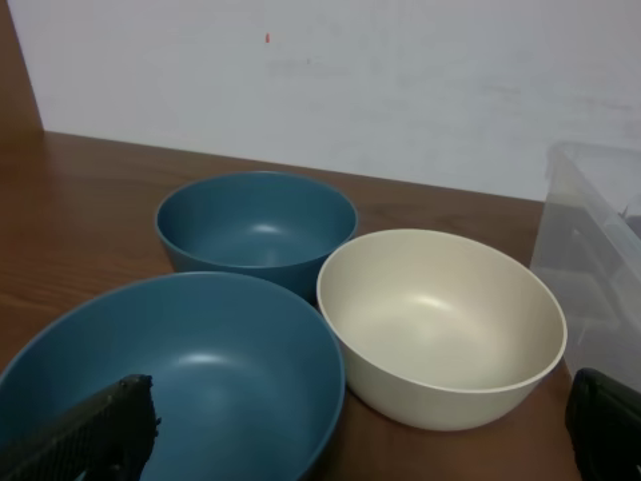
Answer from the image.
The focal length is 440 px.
sideways move needed to align with the dark blue bowl at (259, 225)? A rough figure will do.
=> 97mm left
